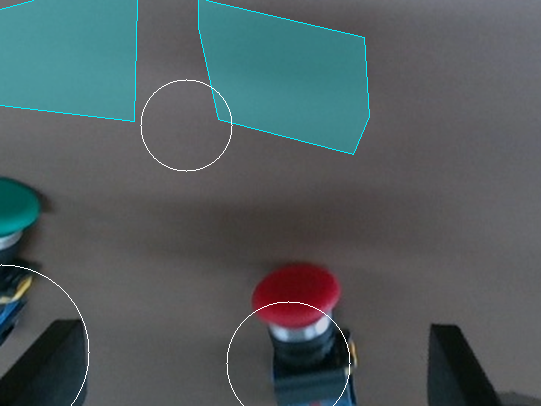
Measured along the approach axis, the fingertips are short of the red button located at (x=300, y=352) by 3.3 inches.
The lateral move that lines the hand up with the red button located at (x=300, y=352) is 0.5 inches to the right.
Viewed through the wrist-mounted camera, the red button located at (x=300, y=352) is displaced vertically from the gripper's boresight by 1.9 inches down.
